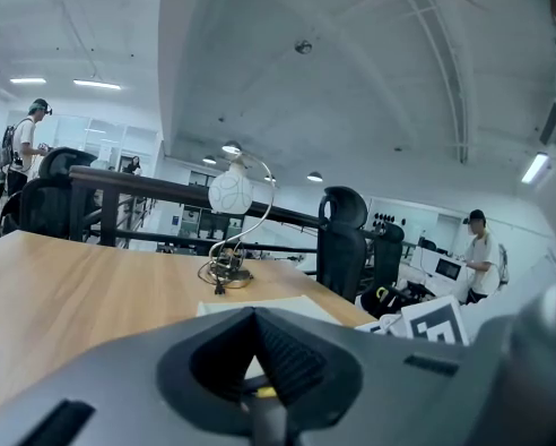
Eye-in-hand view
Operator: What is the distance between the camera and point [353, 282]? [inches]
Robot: 22.1 inches
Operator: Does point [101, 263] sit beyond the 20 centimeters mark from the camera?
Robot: yes
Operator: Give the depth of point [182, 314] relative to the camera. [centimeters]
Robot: 30.1 centimeters
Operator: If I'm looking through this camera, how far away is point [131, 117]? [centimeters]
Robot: 292.5 centimeters
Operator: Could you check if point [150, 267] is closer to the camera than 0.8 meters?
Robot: yes
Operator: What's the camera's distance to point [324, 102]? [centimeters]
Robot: 298.9 centimeters
